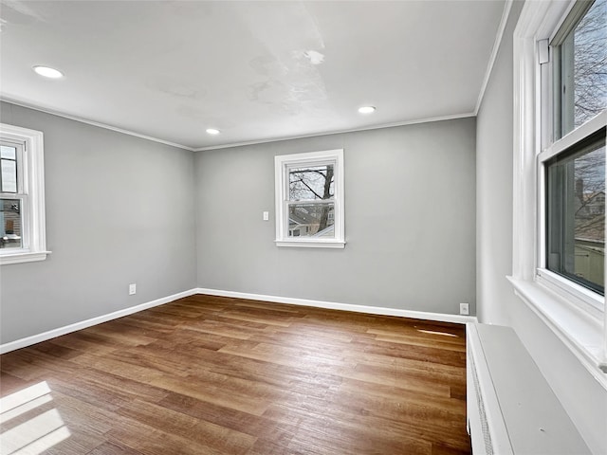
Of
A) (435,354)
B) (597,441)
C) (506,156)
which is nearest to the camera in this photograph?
(597,441)

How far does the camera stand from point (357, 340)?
10.1ft

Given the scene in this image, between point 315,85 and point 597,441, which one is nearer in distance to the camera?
point 597,441

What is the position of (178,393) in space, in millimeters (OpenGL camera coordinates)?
(-882, -1177, -2182)

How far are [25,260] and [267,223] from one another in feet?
8.83

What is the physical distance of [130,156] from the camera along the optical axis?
13.2 feet

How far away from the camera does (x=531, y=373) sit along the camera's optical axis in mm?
1126

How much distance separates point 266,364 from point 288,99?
7.89 feet

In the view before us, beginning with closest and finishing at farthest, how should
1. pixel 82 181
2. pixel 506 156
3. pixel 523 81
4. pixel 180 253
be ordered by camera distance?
pixel 523 81
pixel 506 156
pixel 82 181
pixel 180 253

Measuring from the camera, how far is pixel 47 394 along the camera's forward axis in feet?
7.16

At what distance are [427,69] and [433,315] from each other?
264 centimetres

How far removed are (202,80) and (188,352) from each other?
2407 mm

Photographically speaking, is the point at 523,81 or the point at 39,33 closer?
the point at 523,81

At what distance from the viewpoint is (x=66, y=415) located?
1.94 m

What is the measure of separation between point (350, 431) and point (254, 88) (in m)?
2.65

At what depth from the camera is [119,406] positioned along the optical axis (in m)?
2.04

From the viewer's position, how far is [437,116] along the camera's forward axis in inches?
137

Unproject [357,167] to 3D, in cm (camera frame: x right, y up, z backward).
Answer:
(68, 77, -394)

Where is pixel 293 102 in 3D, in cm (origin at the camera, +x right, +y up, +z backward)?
(-10, 122, -302)

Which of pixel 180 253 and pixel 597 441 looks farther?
pixel 180 253

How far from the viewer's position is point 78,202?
346 centimetres

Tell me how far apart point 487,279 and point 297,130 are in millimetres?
2719

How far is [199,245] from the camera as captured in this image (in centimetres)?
506
